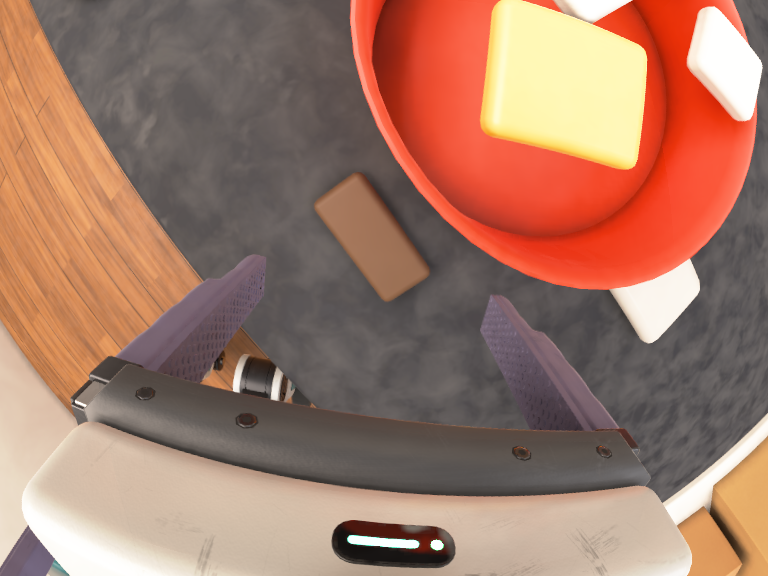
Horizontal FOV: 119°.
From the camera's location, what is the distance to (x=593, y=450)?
74 mm

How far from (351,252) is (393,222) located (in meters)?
0.051

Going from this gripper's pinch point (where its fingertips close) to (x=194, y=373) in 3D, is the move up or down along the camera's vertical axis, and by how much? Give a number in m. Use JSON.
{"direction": "down", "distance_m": 0.027}

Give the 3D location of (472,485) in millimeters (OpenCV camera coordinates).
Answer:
(17, 37, 62)

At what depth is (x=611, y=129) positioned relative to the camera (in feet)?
0.597

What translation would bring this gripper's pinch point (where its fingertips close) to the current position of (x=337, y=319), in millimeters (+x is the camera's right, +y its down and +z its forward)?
(-48, 31, 200)

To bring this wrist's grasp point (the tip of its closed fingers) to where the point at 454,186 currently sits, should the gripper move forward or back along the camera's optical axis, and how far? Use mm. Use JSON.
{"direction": "forward", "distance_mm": 145}

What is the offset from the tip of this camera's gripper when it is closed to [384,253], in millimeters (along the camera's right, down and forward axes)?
(5, -38, 158)

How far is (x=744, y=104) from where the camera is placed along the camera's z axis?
16.7 centimetres

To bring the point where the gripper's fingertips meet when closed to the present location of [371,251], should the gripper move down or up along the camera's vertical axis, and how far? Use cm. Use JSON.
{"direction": "up", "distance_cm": 4.0}

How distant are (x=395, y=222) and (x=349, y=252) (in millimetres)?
55

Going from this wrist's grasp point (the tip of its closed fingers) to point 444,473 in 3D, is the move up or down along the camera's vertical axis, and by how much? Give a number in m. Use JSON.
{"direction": "down", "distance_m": 0.031}

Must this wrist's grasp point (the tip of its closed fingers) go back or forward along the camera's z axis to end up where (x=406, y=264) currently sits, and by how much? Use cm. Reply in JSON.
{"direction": "forward", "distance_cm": 16.2}

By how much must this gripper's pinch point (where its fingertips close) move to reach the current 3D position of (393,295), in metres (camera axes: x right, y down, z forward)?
(0.014, 0.004, 0.174)

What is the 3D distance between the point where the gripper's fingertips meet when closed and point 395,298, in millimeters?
193

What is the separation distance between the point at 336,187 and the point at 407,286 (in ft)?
0.403

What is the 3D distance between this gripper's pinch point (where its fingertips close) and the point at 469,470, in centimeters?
14.8

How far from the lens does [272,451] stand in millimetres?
62

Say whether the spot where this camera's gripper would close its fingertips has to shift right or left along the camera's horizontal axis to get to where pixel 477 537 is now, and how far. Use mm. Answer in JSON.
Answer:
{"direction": "right", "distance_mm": 19}

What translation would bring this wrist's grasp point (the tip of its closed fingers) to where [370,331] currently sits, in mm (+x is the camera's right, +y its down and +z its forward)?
(-11, 45, 206)
